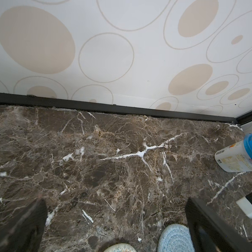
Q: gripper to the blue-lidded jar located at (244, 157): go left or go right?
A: right
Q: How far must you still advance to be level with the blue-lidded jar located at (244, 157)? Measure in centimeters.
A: ~21.8 cm
